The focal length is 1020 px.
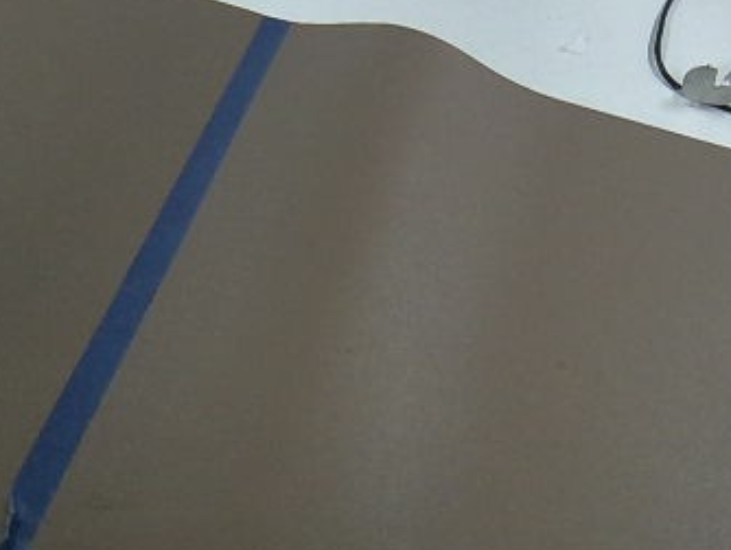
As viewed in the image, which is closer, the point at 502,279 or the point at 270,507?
the point at 270,507

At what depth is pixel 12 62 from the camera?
34.2 centimetres

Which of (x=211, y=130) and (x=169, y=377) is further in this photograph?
(x=211, y=130)

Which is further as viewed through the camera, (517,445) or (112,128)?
(112,128)

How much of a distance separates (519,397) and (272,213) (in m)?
0.094

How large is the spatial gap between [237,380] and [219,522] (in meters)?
0.041

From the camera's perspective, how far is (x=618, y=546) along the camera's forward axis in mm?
258

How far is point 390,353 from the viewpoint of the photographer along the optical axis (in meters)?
0.288

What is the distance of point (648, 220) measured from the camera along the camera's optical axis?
1.094ft

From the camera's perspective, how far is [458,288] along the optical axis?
305 mm

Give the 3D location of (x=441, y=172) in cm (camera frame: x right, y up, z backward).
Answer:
(2.5, 3.4, -33.5)

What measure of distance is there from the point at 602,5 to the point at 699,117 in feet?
0.317

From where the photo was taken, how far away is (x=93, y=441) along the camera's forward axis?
0.261 metres

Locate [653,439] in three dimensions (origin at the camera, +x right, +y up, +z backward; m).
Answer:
(0.081, -0.046, -0.279)

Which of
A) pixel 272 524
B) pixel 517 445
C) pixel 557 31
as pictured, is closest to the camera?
pixel 272 524

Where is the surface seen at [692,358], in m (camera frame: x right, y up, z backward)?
(0.099, -0.025, -0.299)

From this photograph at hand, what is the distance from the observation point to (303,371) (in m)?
0.280

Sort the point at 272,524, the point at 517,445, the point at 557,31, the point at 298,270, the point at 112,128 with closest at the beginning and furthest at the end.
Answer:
the point at 272,524
the point at 517,445
the point at 298,270
the point at 112,128
the point at 557,31

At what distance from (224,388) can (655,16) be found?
41.7 cm

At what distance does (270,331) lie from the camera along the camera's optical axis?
0.287 metres

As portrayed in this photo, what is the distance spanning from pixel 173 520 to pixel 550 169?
0.171m

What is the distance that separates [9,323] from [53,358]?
1.6cm

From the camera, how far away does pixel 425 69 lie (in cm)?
36.4
